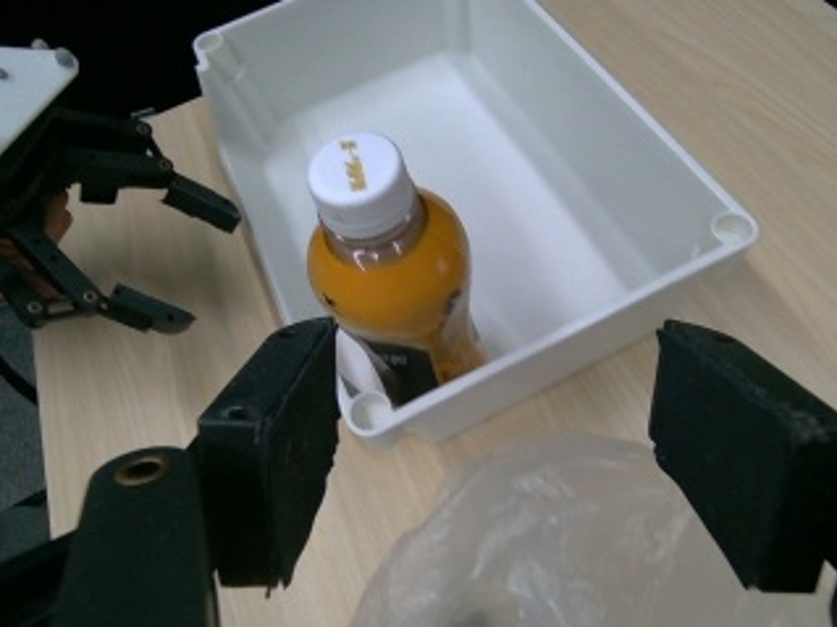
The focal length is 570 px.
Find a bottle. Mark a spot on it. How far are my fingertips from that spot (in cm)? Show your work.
Where the fingertips would meet: pixel (485, 348), depth ≈ 11.2 cm
Bottle: pixel (389, 261), depth ≈ 18.6 cm
Forward = object depth - fingertip depth = 18.6 - 11.2 = 7.4 cm
Right of the fingertips ≈ -2.5 cm
Down from the fingertips ≈ -2.4 cm
Distance = √(forward² + right² + down²) = √(7.4² + (-2.5)² + (-2.4)²) = 8.2 cm
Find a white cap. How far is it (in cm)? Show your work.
Location: (360, 184)
Opposite edges: (338, 138), (381, 231)
Size in the image = √((381 - 338)² + (231 - 138)²) = 102 px
Actual size ≈ 3.1 cm
Distance = focal length × actual size / size in the image = 570 × 3.1 / 102 = 17.3 cm
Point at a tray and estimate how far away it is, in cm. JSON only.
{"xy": [602, 219], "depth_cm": 34.7}
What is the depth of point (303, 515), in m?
0.080
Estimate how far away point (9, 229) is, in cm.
25.6
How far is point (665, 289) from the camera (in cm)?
24.3
